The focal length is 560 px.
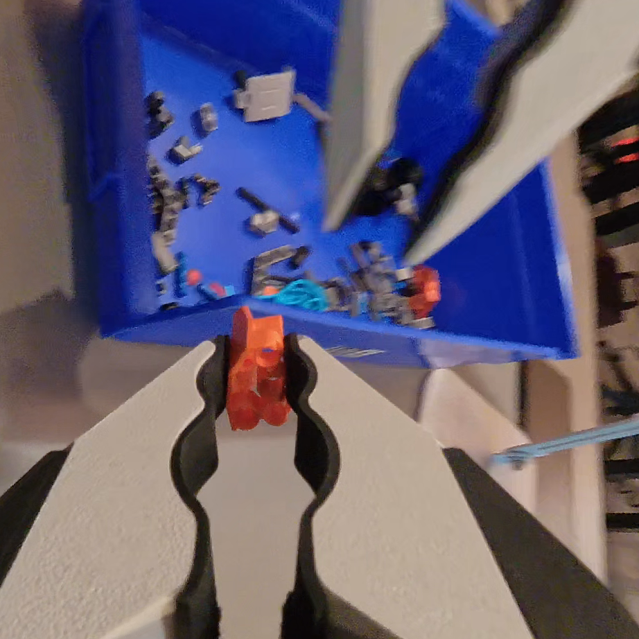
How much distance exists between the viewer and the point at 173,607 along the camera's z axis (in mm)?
62

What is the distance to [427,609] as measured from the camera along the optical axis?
0.066 m

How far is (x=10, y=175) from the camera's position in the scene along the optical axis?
24.3 cm

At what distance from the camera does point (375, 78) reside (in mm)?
138

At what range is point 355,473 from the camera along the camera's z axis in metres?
0.088

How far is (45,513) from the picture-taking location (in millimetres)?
74

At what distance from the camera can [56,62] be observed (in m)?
0.277
